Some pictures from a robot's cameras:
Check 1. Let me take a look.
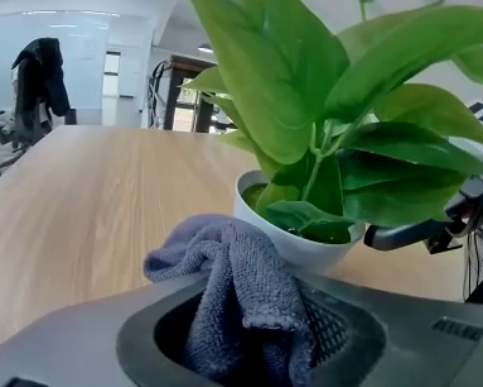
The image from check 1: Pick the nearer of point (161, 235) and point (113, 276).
point (113, 276)
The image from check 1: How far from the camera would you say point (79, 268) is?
0.141 m
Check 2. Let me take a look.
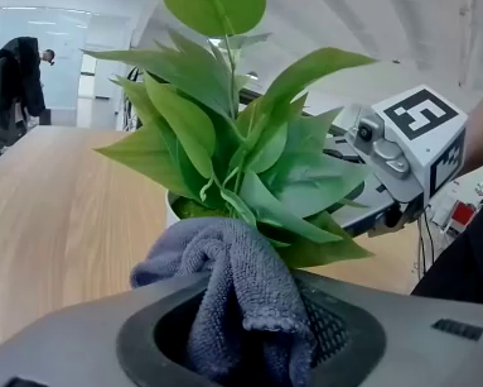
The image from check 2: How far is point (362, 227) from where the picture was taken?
0.150 m
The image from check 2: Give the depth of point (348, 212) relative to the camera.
0.148 m
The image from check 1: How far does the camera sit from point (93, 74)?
3.053 m
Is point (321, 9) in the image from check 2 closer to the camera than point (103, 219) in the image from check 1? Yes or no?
no
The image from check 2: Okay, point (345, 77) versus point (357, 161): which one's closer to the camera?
point (357, 161)
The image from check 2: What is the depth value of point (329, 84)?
5.196 m
